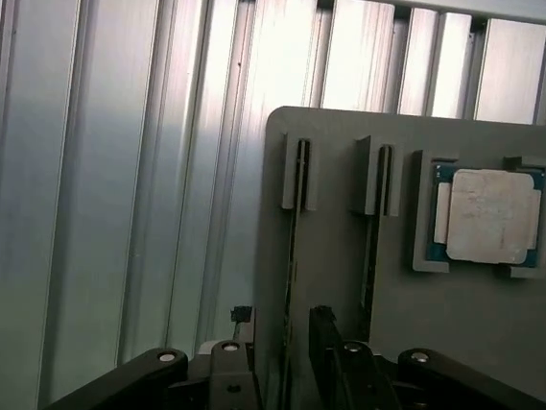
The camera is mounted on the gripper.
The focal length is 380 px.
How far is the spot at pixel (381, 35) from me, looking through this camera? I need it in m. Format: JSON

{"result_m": 0.193}

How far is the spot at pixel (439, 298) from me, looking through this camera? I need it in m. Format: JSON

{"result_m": 0.192}

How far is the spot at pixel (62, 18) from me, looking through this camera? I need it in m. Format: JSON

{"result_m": 0.186}

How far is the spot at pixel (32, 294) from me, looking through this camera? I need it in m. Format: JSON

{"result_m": 0.190}

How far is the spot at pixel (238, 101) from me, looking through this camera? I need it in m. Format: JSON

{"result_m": 0.192}

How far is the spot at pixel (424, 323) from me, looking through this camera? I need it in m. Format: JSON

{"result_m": 0.192}

